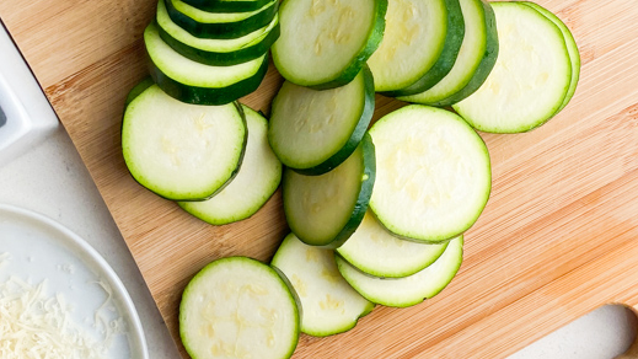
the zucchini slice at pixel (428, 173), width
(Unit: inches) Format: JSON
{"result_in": 1.8}
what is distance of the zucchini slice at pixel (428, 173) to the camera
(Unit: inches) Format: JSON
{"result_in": 14.9}
